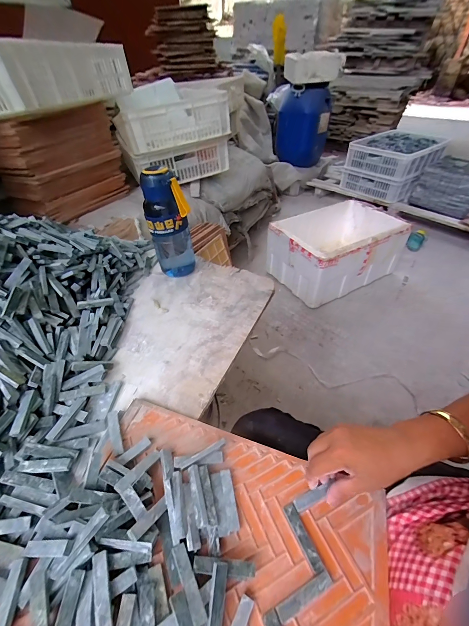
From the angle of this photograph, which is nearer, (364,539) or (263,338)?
(364,539)

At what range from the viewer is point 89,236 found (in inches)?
24.40

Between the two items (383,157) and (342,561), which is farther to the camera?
(383,157)

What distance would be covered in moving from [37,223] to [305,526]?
2.340ft

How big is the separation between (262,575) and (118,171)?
1.147 meters

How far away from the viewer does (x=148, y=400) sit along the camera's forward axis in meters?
0.422

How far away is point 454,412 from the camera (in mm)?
323

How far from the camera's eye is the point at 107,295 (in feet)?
1.782

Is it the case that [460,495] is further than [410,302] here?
No

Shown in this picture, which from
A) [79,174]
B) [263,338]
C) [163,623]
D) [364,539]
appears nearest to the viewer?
[163,623]

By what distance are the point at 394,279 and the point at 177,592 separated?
4.703 ft

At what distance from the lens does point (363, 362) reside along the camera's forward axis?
100.4 centimetres

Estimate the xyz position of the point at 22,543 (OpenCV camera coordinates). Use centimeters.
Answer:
(-23.1, 25.1, 30.4)

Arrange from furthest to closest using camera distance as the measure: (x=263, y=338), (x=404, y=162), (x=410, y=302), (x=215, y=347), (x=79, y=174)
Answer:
1. (x=404, y=162)
2. (x=410, y=302)
3. (x=263, y=338)
4. (x=79, y=174)
5. (x=215, y=347)

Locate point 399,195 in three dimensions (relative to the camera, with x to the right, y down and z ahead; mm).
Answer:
(1082, -771, 1828)

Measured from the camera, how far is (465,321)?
3.767ft

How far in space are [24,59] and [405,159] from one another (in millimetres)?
1868

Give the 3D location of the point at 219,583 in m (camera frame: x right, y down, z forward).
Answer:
(-0.014, 0.262, 0.270)

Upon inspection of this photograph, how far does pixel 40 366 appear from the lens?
0.422 metres

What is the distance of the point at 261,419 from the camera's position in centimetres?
44.7

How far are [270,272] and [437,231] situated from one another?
3.675 feet

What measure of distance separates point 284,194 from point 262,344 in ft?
4.787

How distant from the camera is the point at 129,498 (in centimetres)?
30.3
